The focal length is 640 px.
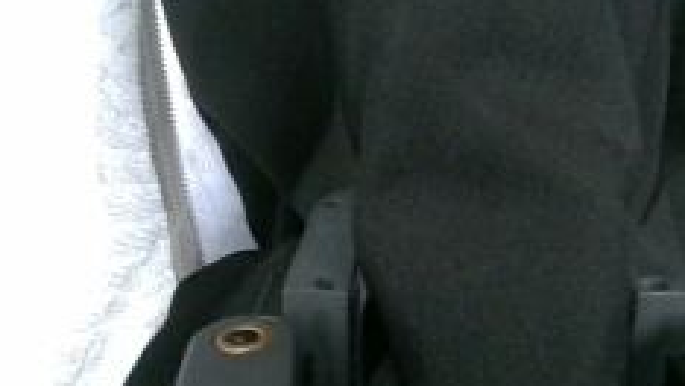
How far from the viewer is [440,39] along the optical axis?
0.272 ft

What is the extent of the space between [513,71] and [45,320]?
0.382ft

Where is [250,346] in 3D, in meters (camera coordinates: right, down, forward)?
(-0.011, 0.018, 0.075)

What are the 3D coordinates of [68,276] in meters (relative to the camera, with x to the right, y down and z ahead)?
(-0.059, 0.019, 0.147)

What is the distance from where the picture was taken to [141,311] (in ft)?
0.443

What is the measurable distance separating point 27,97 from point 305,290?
0.105 m

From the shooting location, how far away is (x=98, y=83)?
5.75 inches

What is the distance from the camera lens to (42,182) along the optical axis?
0.498 ft

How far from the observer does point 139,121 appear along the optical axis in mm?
144

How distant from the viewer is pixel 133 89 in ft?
0.480

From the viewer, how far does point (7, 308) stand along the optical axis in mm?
147

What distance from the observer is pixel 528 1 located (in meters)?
0.081

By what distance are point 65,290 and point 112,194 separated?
0.084 ft

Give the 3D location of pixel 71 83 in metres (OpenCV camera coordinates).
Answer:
(-0.057, -0.023, 0.147)

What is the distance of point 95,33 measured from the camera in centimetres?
14.9

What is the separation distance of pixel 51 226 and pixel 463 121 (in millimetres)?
107
